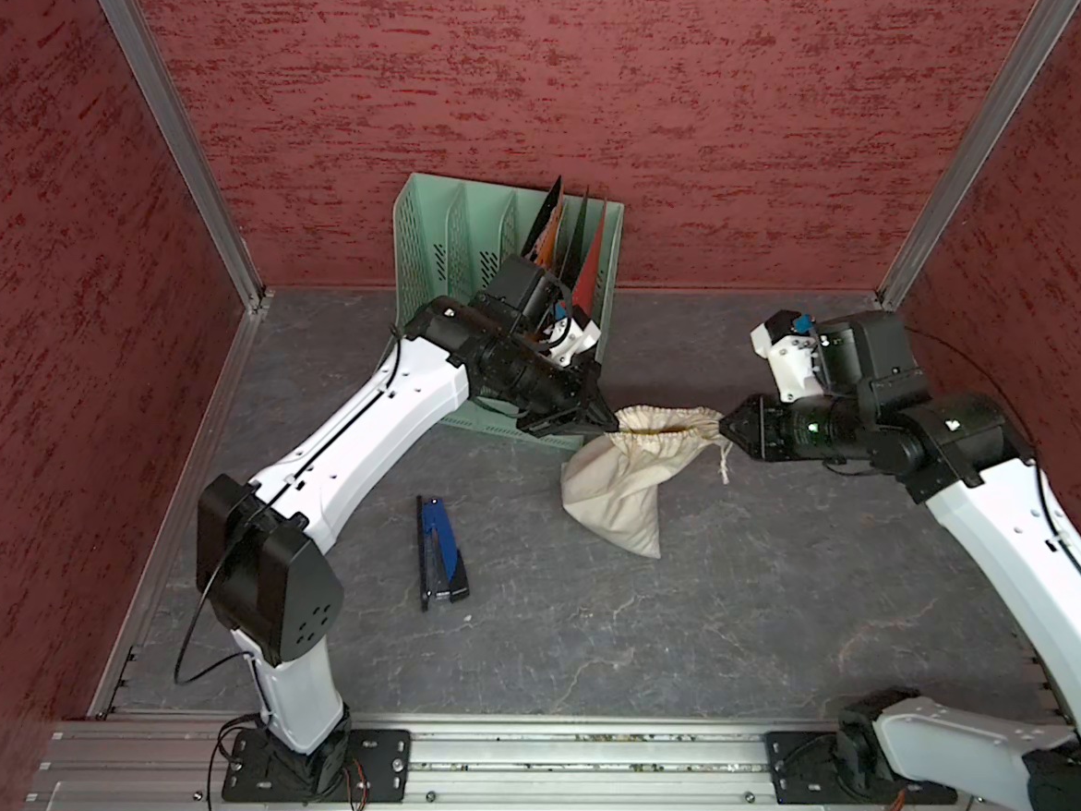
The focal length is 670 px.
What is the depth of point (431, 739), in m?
0.788
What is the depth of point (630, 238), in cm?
117.8
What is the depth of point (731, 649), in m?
0.843
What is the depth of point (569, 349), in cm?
71.9
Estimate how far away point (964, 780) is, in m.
0.552
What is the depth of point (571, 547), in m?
0.927
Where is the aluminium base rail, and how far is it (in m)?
(641, 768), 0.768 m
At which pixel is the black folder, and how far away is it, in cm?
(527, 252), 84.9 cm
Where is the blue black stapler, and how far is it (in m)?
(441, 568), 0.883 m
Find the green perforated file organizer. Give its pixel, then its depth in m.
(434, 245), 1.107 m
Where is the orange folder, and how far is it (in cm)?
(546, 248), 85.0 cm
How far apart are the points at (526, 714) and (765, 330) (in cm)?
52.9
